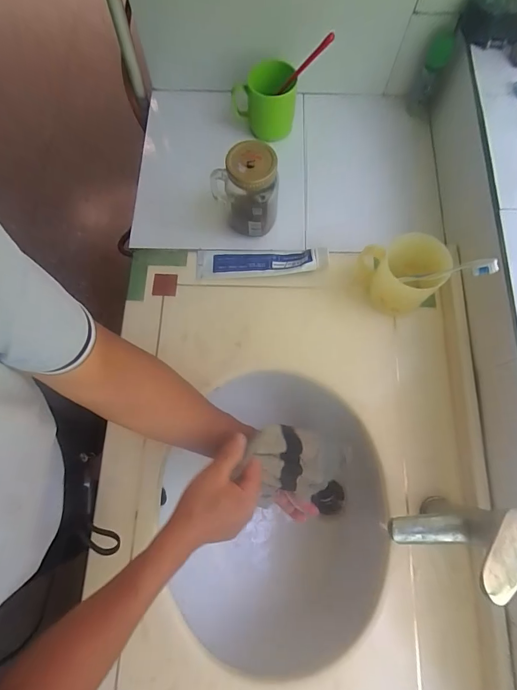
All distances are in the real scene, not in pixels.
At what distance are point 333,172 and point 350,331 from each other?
46.7 centimetres

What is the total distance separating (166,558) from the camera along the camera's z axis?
355 mm

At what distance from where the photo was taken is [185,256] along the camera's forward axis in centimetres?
62.3

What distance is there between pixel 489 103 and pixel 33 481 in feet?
2.465

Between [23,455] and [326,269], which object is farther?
[326,269]

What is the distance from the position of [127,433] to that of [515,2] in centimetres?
86.1

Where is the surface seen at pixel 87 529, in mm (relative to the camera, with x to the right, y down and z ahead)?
(-206, 222, 432)

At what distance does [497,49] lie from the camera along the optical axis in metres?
0.581

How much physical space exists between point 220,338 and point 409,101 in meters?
0.579

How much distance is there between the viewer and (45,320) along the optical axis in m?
0.293

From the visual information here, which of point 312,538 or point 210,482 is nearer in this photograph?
point 210,482

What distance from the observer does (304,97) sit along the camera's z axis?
758 millimetres

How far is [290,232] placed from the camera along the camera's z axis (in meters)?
0.787

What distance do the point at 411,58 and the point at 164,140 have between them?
1.828 ft

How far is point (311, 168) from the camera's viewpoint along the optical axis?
926 mm

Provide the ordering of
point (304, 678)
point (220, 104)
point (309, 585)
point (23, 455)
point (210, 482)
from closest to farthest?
point (23, 455), point (210, 482), point (304, 678), point (309, 585), point (220, 104)

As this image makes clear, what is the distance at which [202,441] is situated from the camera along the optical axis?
0.469m

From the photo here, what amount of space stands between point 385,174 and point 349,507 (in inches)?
28.62

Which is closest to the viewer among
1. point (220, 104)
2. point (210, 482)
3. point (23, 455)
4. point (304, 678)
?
point (23, 455)

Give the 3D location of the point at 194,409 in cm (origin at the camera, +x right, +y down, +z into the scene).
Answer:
(-7.9, 8.0, 44.9)

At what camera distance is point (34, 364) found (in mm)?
294

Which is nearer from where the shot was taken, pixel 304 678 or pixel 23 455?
pixel 23 455

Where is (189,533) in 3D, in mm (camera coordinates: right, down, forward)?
(-71, 192, 369)
